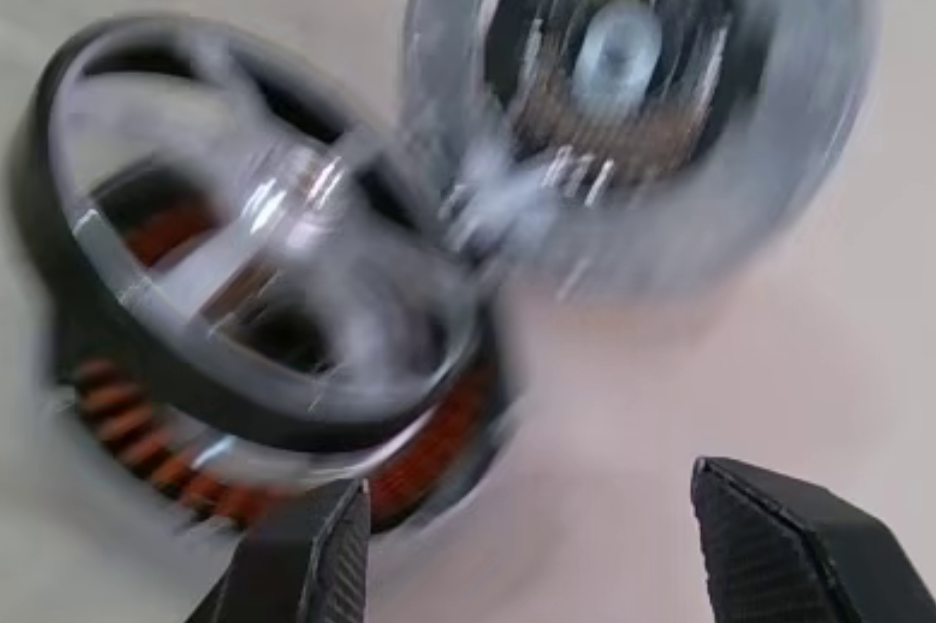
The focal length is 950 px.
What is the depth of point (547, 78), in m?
0.186
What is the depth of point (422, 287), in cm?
18.1
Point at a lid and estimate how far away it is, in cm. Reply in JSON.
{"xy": [643, 37], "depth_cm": 17.6}
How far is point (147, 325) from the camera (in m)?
0.137
